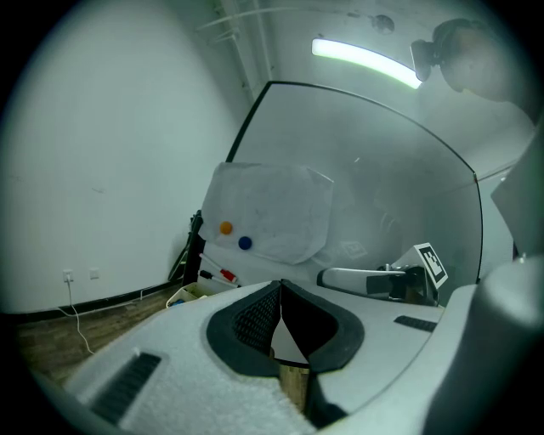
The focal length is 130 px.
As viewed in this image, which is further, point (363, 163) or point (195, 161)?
point (195, 161)

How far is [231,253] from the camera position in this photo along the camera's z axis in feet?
0.931

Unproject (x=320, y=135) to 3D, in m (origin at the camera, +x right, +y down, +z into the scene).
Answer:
(0.126, -0.224, 0.305)

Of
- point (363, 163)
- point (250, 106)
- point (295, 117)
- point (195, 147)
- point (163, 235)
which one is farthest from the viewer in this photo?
point (250, 106)

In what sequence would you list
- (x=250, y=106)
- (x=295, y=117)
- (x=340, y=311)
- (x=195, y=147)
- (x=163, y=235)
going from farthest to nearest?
(x=250, y=106) > (x=195, y=147) > (x=163, y=235) > (x=295, y=117) > (x=340, y=311)

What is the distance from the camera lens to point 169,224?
1.151m

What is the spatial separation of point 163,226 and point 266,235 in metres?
1.399

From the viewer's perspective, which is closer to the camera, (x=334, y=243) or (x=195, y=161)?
(x=334, y=243)

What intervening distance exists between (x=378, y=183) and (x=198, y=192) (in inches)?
67.77

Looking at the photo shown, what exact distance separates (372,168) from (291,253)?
0.987ft

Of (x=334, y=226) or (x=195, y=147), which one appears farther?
(x=195, y=147)

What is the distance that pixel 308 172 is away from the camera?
255 millimetres

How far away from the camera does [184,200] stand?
4.211 ft

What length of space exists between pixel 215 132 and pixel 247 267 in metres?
1.937

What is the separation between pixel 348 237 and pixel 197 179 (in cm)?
168.8

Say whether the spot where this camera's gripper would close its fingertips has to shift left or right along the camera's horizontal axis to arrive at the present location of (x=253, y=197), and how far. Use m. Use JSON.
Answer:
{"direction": "left", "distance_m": 0.055}

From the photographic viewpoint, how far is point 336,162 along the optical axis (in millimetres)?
288

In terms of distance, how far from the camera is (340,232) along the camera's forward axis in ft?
0.861

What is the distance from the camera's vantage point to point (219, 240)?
11.34 inches

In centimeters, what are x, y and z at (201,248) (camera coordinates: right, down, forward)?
(-18.3, 7.8, 29.2)

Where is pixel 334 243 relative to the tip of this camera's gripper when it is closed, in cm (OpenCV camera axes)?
(12.2, 0.3, 15.0)

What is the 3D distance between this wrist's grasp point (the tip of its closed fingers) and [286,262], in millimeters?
152

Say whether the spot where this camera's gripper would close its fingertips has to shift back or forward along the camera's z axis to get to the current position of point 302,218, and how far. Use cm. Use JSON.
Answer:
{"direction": "forward", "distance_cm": 14.8}

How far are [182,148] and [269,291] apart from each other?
1651 mm

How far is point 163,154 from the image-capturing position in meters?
0.951

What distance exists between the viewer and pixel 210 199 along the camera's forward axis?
0.296 m

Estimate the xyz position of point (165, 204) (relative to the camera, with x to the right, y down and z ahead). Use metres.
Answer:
(-1.116, -0.136, 1.084)
